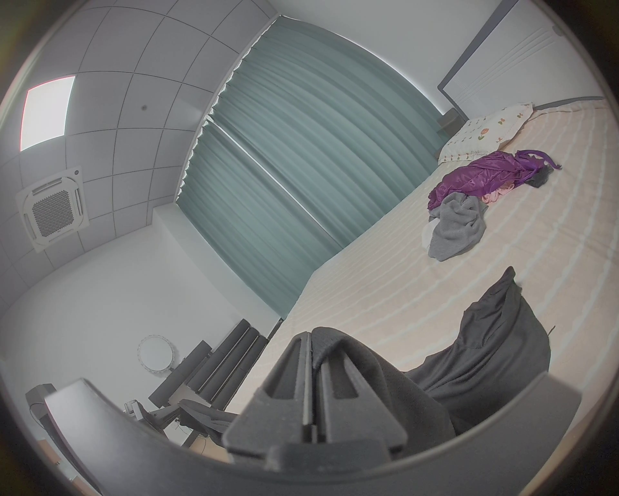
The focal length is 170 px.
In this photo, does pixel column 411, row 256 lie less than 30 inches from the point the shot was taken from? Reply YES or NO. YES
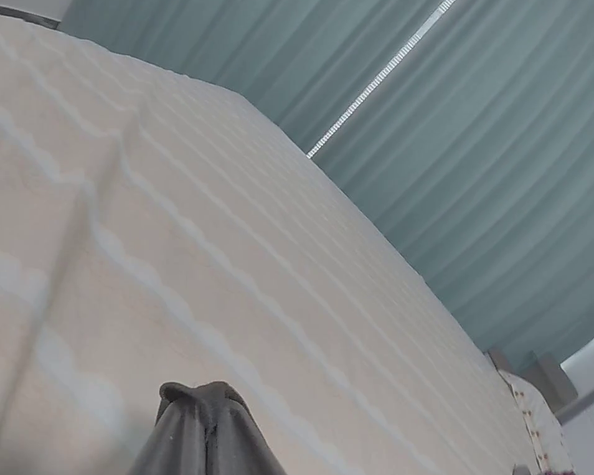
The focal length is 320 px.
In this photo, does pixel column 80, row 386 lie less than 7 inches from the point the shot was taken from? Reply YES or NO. YES
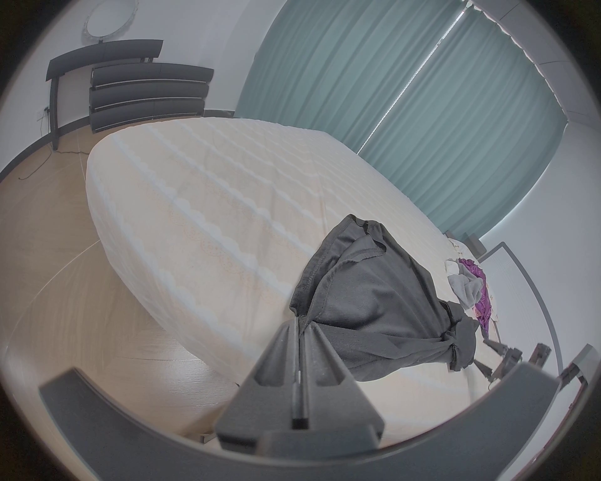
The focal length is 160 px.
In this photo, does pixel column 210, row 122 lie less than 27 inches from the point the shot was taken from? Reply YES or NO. YES
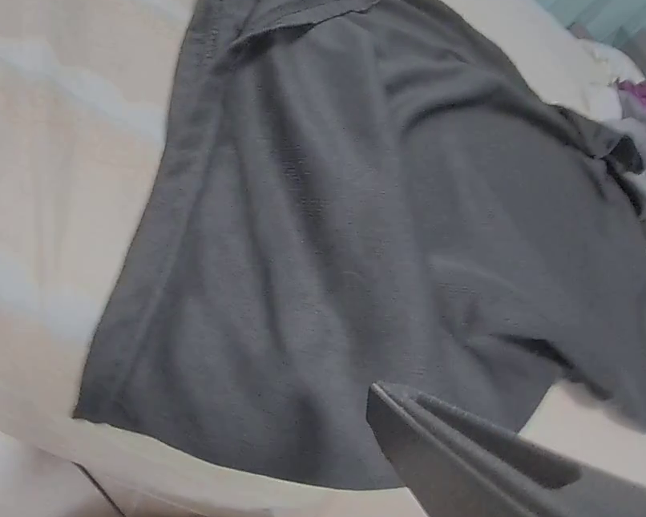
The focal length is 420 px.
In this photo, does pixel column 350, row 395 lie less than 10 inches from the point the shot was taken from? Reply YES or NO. YES
